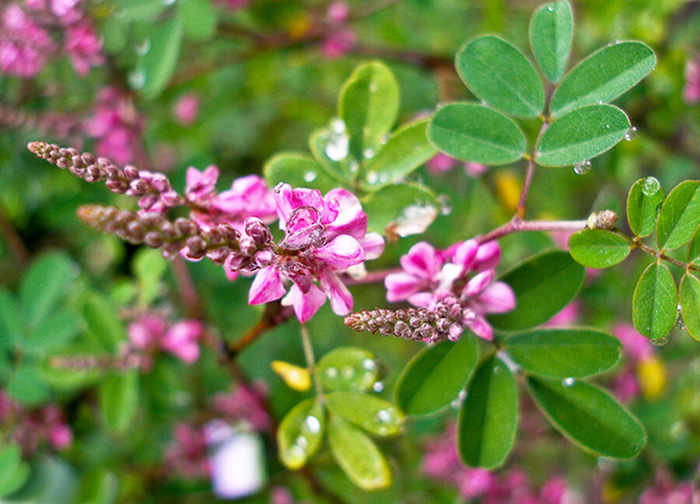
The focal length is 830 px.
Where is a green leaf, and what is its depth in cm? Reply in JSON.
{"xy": [588, 418], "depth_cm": 13.6}
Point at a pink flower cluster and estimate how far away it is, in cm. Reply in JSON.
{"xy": [454, 281], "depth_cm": 12.8}
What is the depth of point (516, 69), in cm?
13.6
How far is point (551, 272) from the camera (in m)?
0.14
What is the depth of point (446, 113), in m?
0.13
